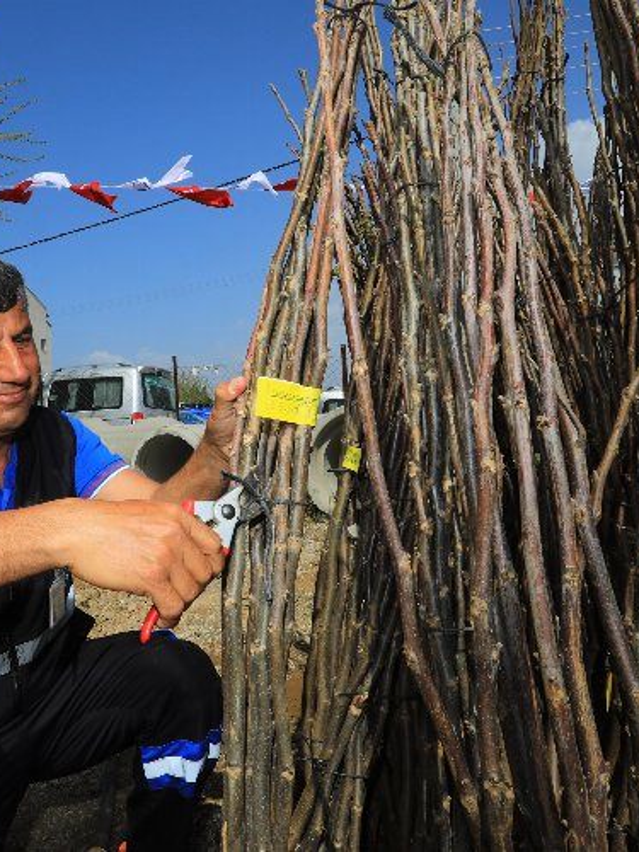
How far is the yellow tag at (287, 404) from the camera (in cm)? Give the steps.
Edges: (253, 395), (319, 407)
Actual size ≈ 13.2 cm
Apparent size = √((319 − 253)² + (407 − 395)²) = 67 px
Focal length ≈ 720 px
Distance from the camera = focal length × actual size / apparent size = 720 × 13.2 / 67 = 141.9 cm
